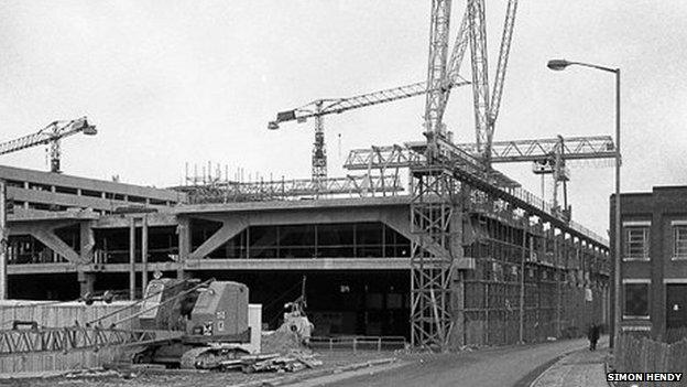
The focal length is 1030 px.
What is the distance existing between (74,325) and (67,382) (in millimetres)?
3385

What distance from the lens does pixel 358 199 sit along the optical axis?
7338 cm

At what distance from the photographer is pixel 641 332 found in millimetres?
53156

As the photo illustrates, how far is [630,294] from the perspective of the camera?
60344 mm

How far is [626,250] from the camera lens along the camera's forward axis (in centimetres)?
6038

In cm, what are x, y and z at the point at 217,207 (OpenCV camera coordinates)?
(-953, 108, 7800)

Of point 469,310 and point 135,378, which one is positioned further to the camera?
point 469,310

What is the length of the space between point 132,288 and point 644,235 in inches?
1534

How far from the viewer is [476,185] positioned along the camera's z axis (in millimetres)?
70875

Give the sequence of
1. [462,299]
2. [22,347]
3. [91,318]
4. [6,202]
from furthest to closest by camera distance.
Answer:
[462,299], [6,202], [91,318], [22,347]

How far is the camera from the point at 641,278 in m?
59.8

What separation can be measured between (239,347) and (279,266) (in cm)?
3199

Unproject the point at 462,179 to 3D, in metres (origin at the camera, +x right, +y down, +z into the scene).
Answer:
(7.96, -0.95, 68.75)

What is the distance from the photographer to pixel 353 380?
38531mm

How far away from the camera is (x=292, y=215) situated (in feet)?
252

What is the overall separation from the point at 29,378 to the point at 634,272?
119 ft

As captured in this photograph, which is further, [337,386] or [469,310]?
[469,310]

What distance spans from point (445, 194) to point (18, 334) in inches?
1491

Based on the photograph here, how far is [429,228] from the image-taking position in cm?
6769

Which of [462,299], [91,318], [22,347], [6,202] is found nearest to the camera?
[22,347]

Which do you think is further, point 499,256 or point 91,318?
point 499,256

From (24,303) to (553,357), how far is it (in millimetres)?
29135

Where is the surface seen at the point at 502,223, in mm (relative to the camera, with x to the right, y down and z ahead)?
(12244, 2288, 79438)
